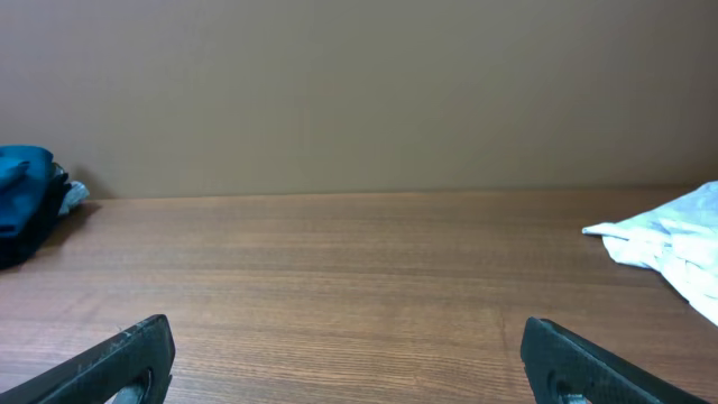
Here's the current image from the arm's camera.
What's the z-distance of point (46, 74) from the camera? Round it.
62cm
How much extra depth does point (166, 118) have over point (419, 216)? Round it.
8cm
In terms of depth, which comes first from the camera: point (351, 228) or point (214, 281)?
point (214, 281)
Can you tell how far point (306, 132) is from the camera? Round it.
60cm
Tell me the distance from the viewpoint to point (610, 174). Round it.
57cm
